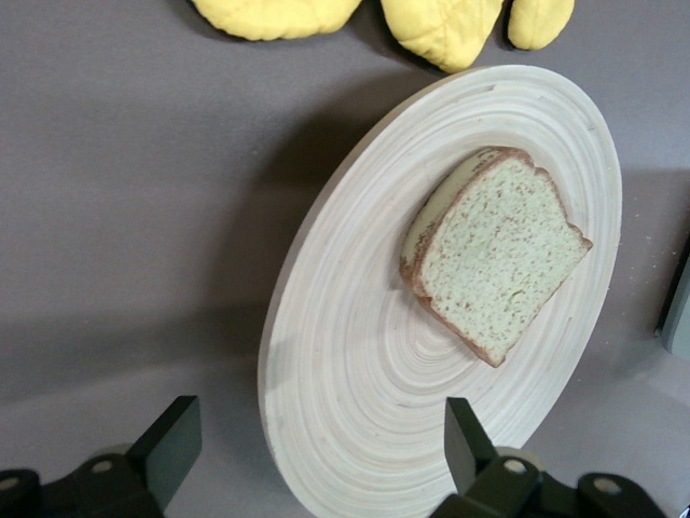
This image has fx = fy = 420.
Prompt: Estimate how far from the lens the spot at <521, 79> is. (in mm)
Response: 209 mm

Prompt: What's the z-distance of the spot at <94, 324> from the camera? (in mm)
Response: 175 mm

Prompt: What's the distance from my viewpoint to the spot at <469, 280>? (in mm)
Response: 251 mm

